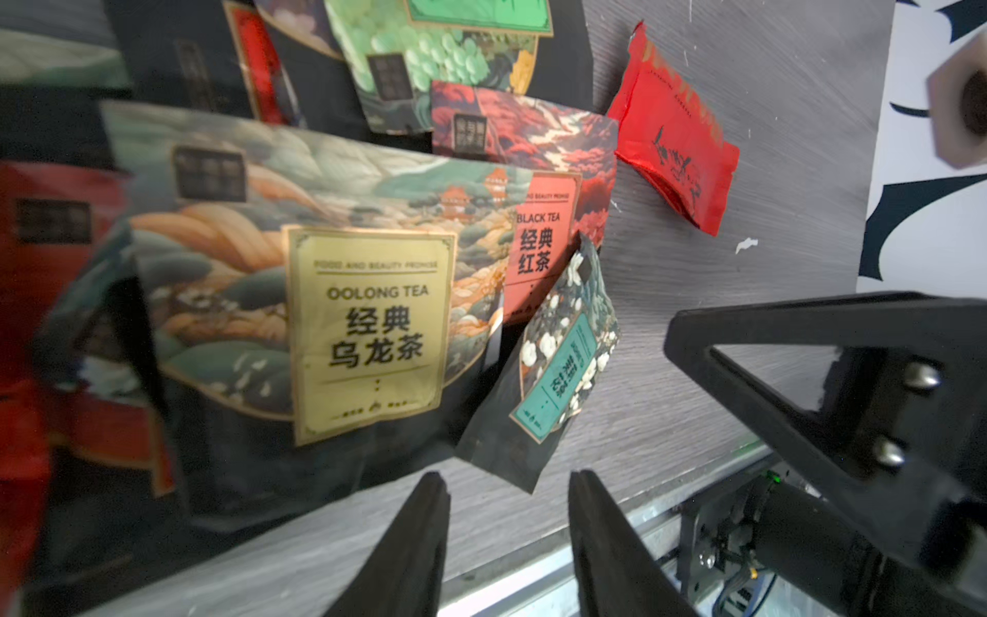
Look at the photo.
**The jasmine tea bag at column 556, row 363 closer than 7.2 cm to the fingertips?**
yes

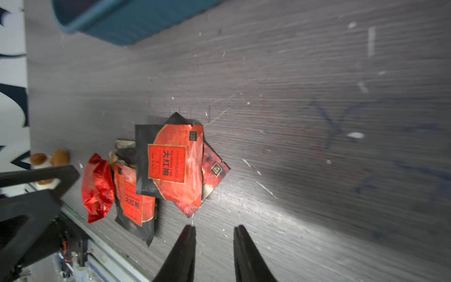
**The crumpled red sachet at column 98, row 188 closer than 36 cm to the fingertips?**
yes

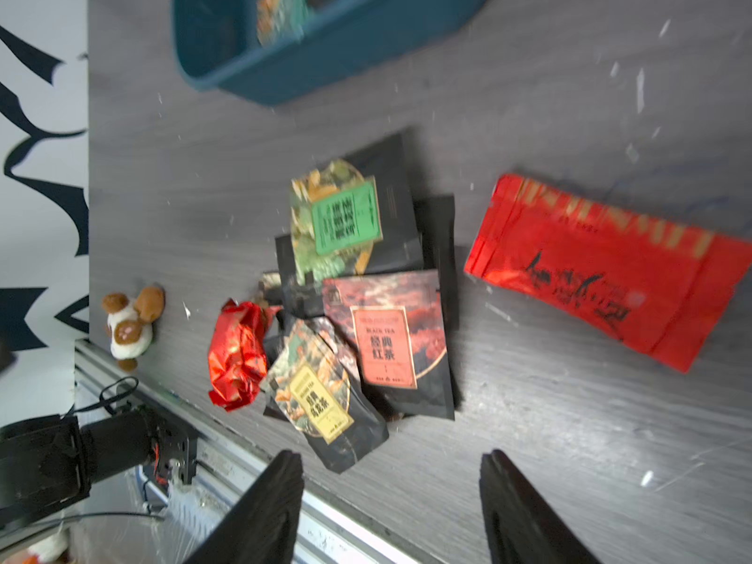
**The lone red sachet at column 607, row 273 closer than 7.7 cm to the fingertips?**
no

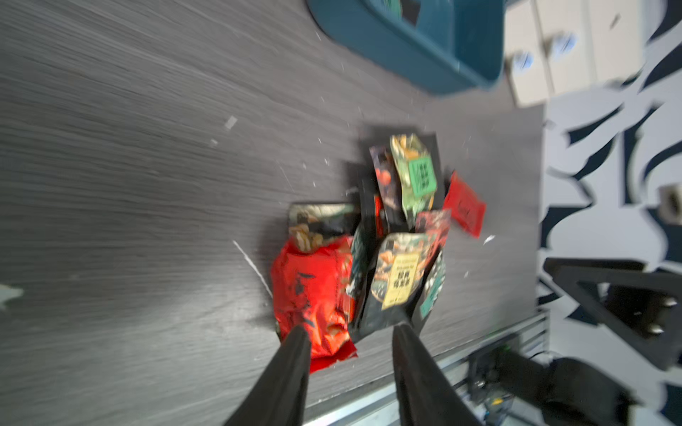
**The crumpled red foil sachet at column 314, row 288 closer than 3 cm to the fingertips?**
no

